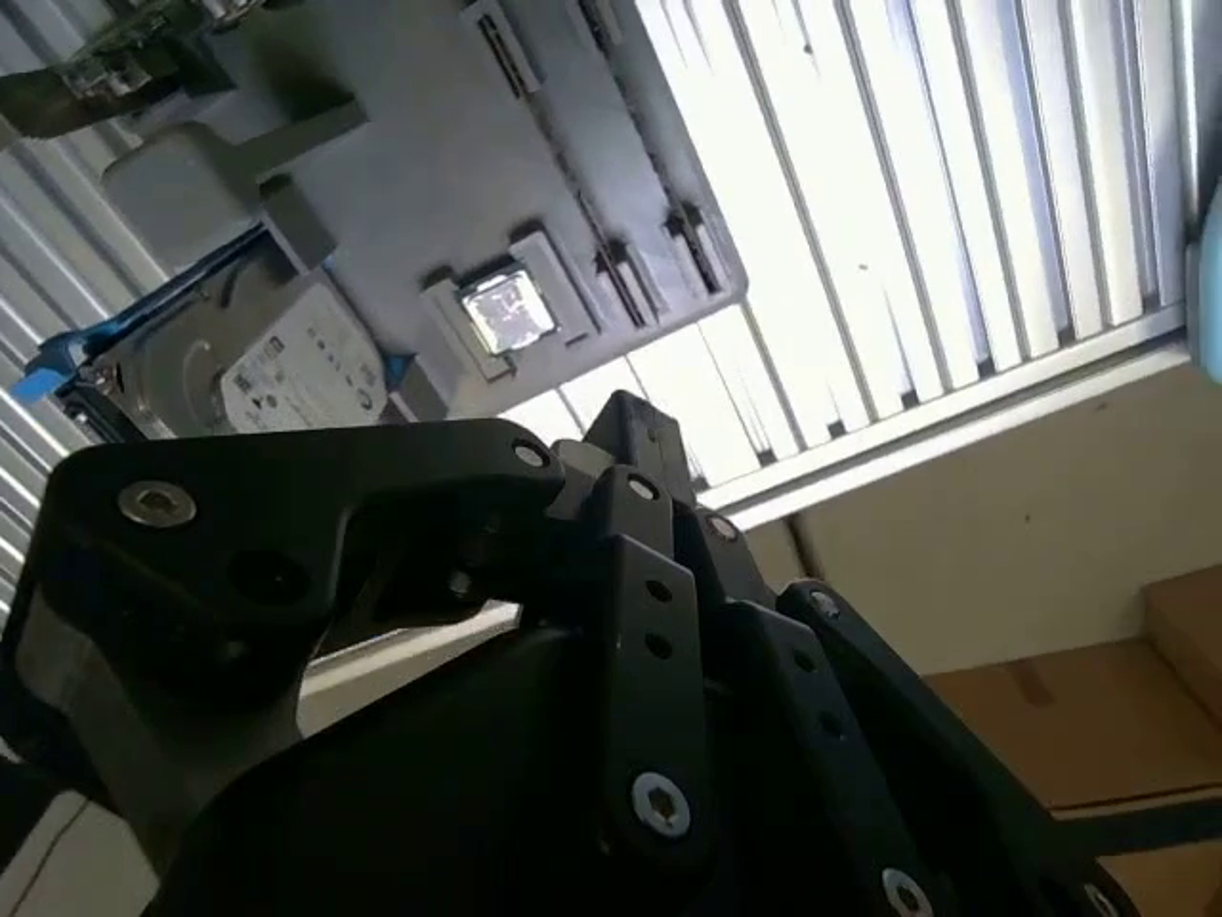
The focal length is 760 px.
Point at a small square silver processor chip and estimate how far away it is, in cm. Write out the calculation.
Location: (506, 310)
Edges: (490, 278), (526, 346)
Span in the image = sqrt((526 - 490)^2 + (346 - 278)^2) = 77 px
Physical span ≈ 3.5 cm
Distance = focal length * physical span / span in the image = 760 * 3.5 / 77 = 34.5 cm
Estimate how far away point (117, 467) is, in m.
0.07
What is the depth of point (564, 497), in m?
0.12
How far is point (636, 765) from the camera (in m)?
0.07
